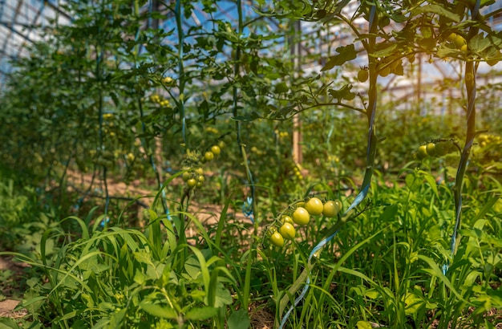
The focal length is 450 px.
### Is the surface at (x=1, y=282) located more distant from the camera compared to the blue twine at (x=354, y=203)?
Yes.

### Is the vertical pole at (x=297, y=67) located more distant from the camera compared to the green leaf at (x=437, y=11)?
Yes.

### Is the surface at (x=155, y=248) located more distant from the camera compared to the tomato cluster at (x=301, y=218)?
Yes.

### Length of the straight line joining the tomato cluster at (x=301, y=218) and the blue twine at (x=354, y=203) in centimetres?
17 cm.

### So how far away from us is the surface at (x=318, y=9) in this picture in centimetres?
129 cm.

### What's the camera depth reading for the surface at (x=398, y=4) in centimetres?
129 cm.

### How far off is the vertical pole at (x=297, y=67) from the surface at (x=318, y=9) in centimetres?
306 cm.

